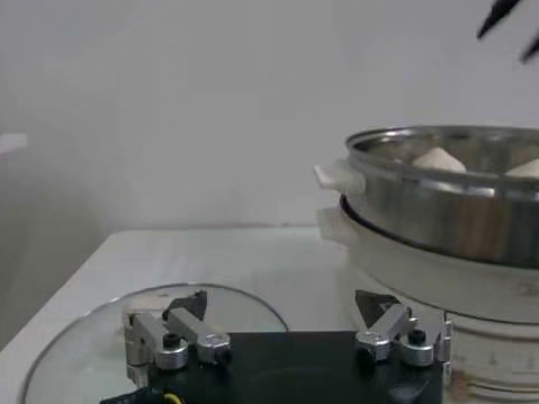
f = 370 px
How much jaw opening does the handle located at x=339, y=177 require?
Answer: 1.9 inches.
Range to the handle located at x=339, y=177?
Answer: 14.9 inches.
